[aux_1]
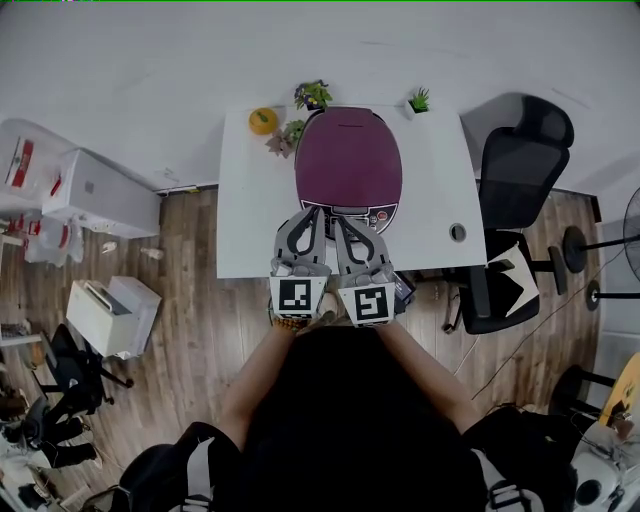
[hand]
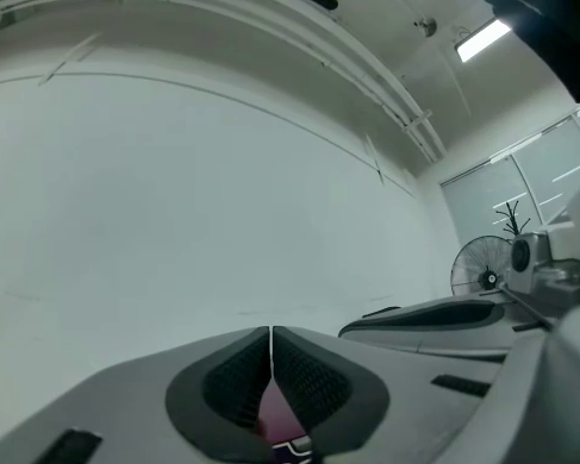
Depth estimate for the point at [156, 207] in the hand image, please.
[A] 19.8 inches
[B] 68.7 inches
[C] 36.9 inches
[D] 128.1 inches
A
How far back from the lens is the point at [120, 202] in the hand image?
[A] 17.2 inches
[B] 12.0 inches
A
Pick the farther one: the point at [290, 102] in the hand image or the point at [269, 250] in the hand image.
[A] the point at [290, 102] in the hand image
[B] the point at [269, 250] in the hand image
A
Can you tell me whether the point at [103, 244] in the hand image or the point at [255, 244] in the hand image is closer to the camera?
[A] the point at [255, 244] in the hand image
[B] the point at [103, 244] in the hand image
B
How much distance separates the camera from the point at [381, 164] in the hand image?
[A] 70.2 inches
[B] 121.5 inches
A
